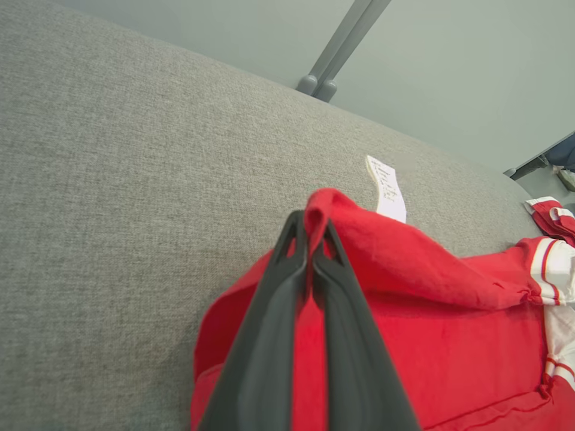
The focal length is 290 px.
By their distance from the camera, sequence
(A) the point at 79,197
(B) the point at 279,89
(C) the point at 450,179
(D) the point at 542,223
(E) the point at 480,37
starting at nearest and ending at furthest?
(A) the point at 79,197 → (B) the point at 279,89 → (C) the point at 450,179 → (D) the point at 542,223 → (E) the point at 480,37

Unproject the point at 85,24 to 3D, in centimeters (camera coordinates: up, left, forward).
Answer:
(13.6, 14.4, 20.2)

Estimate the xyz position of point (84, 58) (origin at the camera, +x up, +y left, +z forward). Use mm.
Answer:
(100, 129, 182)

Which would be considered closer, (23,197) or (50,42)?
(23,197)

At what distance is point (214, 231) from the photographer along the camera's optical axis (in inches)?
6.37

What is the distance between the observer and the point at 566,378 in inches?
9.53

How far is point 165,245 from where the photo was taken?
14.5cm

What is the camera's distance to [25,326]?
0.349ft

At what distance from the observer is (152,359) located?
0.395ft

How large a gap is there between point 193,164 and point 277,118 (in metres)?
0.101

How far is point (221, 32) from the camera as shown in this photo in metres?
0.507

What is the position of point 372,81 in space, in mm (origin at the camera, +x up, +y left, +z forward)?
(311, -197, 662)

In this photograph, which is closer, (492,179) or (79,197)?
(79,197)

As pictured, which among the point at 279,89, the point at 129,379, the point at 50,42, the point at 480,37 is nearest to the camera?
the point at 129,379

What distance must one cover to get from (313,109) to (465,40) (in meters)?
0.540

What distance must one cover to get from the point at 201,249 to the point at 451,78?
768 mm

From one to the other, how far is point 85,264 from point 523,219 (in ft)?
1.815

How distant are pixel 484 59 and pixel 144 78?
2.502 feet

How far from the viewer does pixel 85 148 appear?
15.1 cm

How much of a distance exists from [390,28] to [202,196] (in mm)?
596

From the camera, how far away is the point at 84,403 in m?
0.104

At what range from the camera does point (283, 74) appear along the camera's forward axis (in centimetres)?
60.0

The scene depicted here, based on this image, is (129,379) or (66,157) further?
(66,157)
